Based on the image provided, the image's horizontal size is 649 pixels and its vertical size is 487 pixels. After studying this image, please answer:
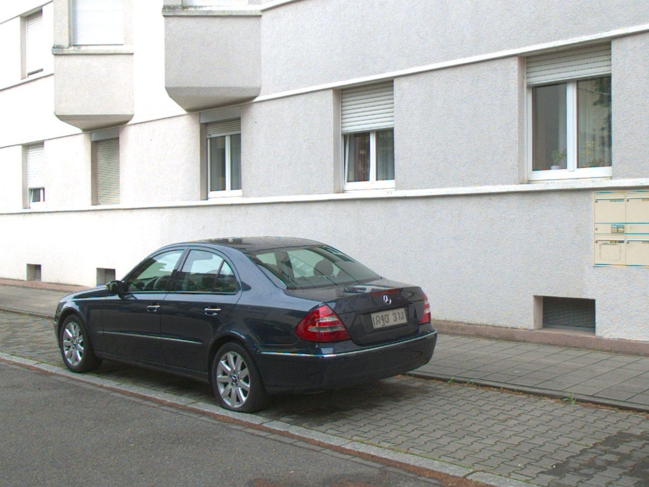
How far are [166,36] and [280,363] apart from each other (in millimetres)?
7955

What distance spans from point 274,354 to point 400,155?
4.95 m

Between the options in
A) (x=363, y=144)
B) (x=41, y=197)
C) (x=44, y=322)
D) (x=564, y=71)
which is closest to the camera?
(x=564, y=71)

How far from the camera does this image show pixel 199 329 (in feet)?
23.7

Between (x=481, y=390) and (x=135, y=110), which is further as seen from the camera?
(x=135, y=110)

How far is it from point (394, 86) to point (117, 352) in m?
5.15

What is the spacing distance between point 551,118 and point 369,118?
2.86 metres

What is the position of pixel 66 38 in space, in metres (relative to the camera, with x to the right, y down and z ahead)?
(-5.15, -3.92, 15.68)

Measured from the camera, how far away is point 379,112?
1120cm

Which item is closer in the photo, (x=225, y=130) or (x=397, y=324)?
(x=397, y=324)

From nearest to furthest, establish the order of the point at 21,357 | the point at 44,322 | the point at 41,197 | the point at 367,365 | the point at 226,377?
the point at 367,365 < the point at 226,377 < the point at 21,357 < the point at 44,322 < the point at 41,197

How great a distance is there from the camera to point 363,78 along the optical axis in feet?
36.7

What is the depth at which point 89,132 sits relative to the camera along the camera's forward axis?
16894mm

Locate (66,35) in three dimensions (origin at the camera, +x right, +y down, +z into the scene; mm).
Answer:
(-5148, -3964, 15678)

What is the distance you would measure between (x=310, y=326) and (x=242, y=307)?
798mm

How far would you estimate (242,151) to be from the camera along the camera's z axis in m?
13.2

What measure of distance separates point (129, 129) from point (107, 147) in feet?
3.92

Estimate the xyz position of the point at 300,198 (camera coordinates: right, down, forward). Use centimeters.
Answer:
(-37, -68, 1223)

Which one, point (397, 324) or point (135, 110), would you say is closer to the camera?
point (397, 324)

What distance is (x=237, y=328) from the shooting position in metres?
6.72

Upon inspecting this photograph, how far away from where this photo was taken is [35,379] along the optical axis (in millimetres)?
8679

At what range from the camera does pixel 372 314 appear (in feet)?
21.3

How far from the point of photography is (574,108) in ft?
29.9
